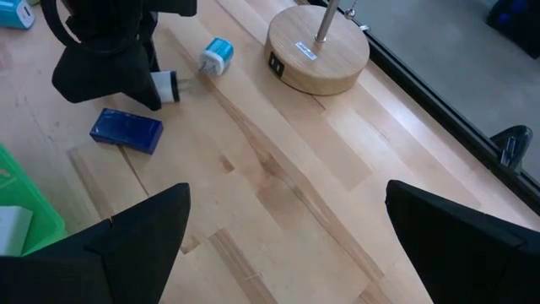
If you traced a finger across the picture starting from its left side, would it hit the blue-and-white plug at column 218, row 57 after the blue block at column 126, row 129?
yes
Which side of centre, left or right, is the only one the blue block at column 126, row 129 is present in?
left
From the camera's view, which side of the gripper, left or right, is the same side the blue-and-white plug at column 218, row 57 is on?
left
